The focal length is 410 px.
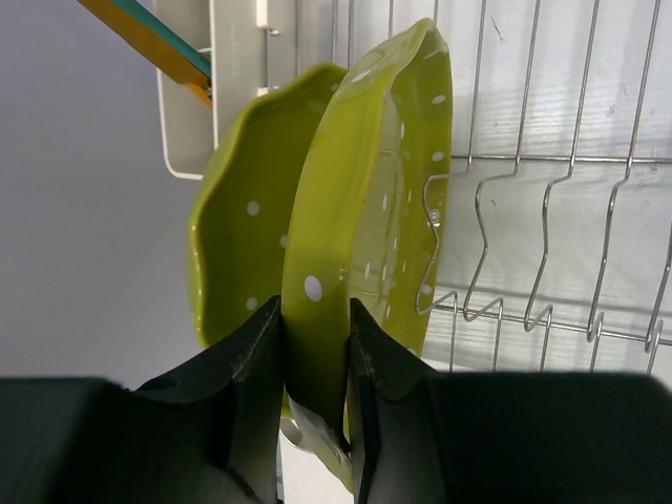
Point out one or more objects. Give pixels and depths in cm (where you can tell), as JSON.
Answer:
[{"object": "white utensil holder", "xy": [189, 105], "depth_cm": 23.2}, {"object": "lime-green white-dotted plate", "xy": [368, 210]}]

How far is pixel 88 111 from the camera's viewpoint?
9.81 inches

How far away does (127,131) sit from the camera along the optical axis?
27.5 cm

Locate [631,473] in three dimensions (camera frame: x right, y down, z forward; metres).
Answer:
(0.022, 0.015, 0.029)

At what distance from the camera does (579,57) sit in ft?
0.833

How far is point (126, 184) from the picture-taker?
278 mm

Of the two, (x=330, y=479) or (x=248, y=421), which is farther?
(x=330, y=479)

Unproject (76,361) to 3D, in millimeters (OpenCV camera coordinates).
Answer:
(-161, 65, 255)

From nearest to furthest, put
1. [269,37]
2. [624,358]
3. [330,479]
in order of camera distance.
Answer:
1. [269,37]
2. [624,358]
3. [330,479]

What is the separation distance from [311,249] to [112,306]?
220 millimetres

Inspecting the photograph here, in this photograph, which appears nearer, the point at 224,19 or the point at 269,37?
the point at 224,19

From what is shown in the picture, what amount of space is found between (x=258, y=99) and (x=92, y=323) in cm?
18.9

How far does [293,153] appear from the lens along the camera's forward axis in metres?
0.189

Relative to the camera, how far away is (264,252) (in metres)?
0.186

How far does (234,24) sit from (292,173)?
0.082 metres

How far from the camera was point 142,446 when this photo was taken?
4.3 cm

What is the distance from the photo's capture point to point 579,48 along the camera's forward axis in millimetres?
253

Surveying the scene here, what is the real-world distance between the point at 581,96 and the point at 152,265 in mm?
314
